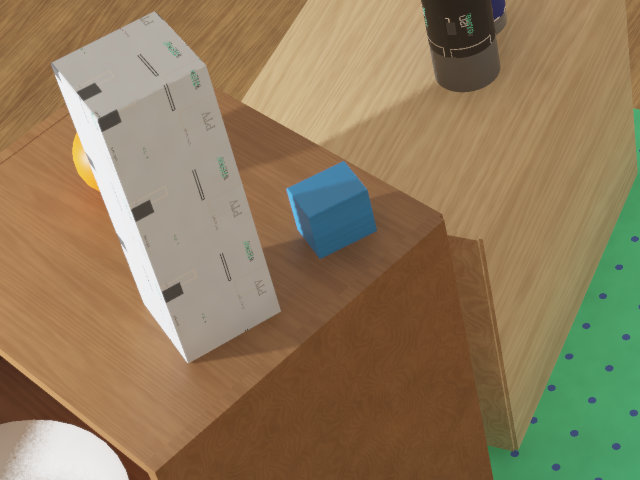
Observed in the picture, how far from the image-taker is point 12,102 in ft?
10.827

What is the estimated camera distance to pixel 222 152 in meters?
0.994

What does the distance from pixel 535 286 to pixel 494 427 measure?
13.8 cm

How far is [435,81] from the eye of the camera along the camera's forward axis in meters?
1.511

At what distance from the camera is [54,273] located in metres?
1.165

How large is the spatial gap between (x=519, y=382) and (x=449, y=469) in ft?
0.869

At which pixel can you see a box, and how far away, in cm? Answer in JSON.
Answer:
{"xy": [169, 182], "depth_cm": 98.6}

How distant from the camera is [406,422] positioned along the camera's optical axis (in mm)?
1207

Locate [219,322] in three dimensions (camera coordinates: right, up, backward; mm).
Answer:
(-65, -53, -1075)

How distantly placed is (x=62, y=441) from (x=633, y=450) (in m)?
0.568

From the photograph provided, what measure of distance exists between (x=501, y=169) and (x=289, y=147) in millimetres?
270

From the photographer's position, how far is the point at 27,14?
11.481ft

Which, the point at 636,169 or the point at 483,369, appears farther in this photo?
the point at 636,169

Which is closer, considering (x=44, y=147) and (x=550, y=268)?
(x=44, y=147)

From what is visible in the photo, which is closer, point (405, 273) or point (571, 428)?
point (405, 273)

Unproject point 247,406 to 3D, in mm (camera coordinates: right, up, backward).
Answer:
(-46, -106, -1063)

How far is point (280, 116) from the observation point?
1.518 m

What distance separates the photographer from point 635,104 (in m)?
2.962
